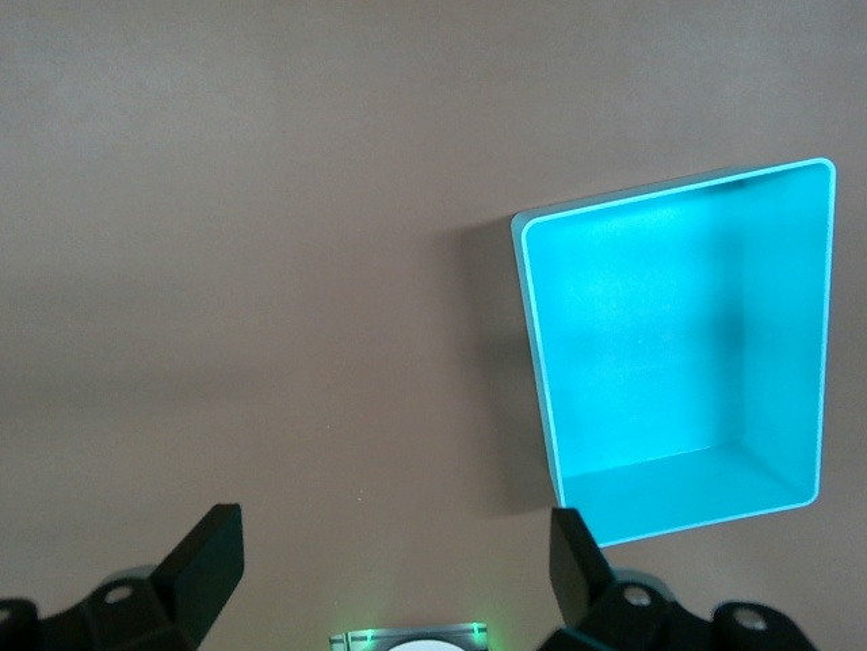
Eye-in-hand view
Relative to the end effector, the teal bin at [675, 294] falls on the right.
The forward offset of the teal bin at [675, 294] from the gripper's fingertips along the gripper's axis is 367mm.
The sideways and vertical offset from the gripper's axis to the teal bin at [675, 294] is 254mm to the right and 50mm up.
